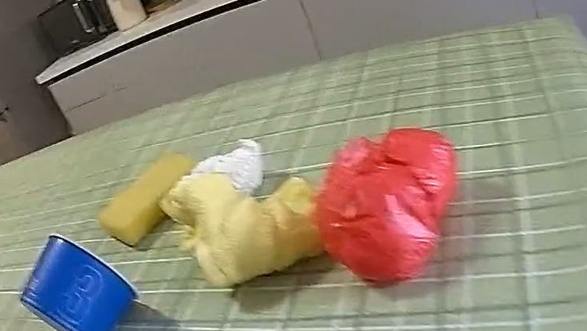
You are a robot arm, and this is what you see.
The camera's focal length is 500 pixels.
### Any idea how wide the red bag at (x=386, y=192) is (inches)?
3 in

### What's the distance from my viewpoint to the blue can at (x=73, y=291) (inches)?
11 in

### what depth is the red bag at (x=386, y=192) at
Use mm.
270 mm

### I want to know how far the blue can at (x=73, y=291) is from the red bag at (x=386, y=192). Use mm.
205 mm

